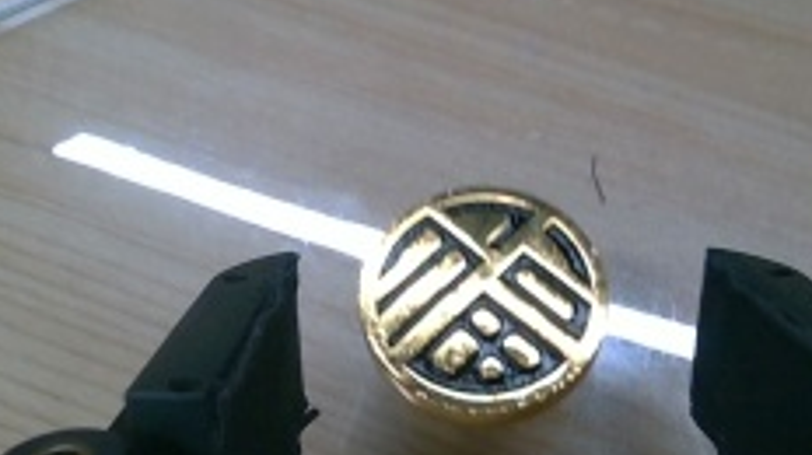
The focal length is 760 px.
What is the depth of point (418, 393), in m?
0.110
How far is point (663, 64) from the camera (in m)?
0.153
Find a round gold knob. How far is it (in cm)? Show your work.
Location: (481, 278)
Endpoints: (362, 306), (603, 306)
Span in the image = 603 - 362 = 241 px
True span: about 3.5 cm
Depth = focal length * true span / span in the image = 760 * 3.5 / 241 = 11.0 cm
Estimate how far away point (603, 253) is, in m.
0.136
